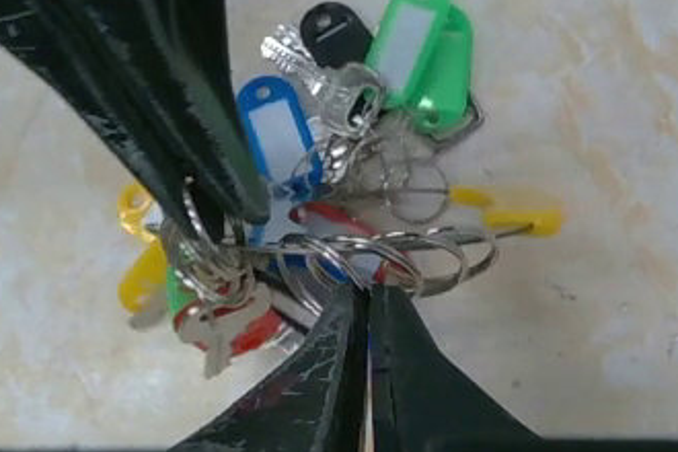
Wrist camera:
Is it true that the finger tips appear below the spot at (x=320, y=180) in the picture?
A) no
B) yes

B

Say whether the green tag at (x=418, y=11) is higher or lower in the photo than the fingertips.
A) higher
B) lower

A

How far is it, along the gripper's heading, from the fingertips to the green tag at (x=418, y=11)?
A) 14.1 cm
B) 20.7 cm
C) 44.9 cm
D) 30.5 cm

A

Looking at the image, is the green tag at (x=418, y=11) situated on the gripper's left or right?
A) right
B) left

A

